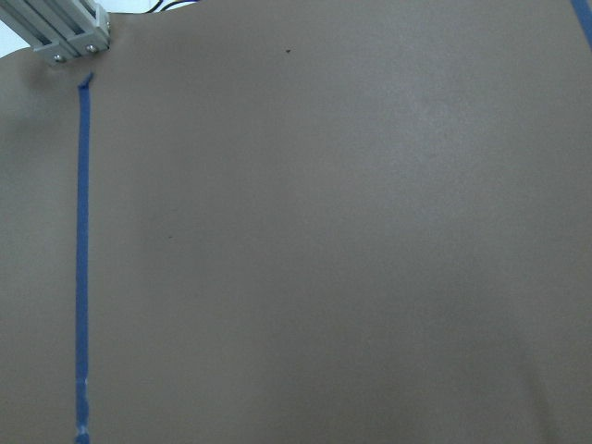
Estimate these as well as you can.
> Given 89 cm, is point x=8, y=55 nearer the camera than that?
yes
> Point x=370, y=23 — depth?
34 cm
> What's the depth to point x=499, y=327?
26 cm
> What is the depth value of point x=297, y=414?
27 cm
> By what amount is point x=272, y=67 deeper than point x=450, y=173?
6 cm
